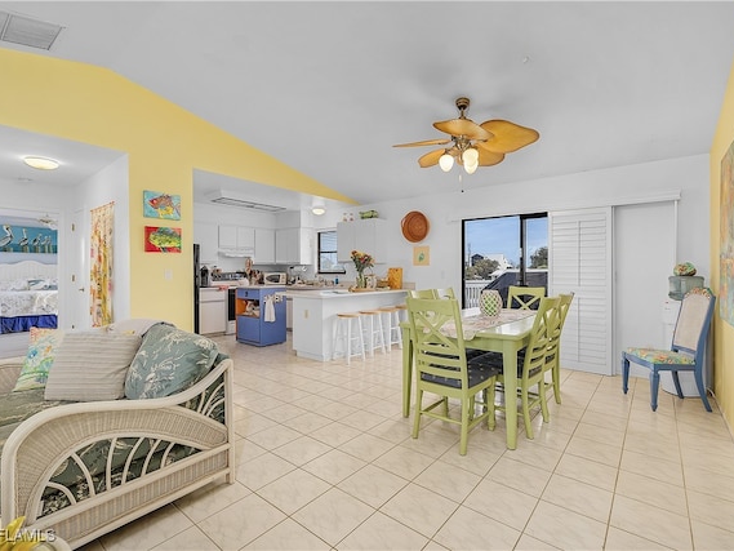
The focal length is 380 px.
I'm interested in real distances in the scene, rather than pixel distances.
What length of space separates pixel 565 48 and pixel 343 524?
321 cm

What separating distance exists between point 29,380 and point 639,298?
5349mm

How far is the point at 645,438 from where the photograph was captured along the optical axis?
8.41ft

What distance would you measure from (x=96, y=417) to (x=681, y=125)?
15.3ft

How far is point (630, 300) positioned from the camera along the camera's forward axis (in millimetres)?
4123

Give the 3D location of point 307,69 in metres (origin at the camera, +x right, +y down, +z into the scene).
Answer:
(-0.51, -1.78, 3.29)

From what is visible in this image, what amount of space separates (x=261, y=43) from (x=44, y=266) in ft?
26.4

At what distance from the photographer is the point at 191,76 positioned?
147 inches

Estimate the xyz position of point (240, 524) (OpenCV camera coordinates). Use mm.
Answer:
(-584, 1154, 1777)

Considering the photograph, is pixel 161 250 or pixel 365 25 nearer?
pixel 365 25

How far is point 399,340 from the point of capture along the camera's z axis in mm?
5939

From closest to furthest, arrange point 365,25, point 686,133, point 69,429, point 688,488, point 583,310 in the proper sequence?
point 69,429
point 688,488
point 365,25
point 686,133
point 583,310

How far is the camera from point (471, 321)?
9.88ft

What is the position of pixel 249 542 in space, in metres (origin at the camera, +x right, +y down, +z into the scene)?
(-0.51, 1.16, 1.66)

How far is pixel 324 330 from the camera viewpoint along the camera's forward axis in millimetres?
4821

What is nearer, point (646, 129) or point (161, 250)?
point (646, 129)

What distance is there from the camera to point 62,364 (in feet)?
7.12

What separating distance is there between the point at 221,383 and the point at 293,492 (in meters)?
0.69

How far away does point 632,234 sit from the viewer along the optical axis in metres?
4.10

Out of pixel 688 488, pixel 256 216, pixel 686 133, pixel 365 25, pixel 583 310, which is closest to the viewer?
pixel 688 488

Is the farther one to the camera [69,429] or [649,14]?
[649,14]

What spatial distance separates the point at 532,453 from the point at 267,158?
15.2 ft

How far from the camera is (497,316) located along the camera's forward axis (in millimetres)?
3326
